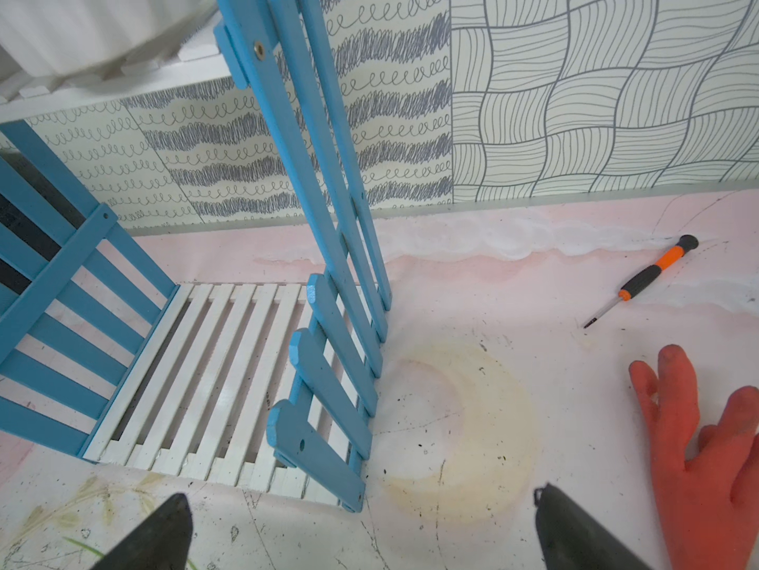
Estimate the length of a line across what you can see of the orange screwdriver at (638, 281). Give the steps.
True span ≈ 13.9 cm
Edges: (583, 326), (695, 237)
Apparent span = √((695 − 583)² + (326 − 237)²) = 143 px
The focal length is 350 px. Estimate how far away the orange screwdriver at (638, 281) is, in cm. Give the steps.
Depth = focal length × true span ÷ apparent span = 350 × 13.9 ÷ 143 = 34.0 cm
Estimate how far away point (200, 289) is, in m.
0.447
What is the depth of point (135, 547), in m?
0.075
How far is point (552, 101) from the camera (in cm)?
37.2
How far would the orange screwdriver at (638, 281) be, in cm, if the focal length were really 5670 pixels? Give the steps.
Depth = focal length × true span ÷ apparent span = 5670 × 13.9 ÷ 143 = 551.1 cm
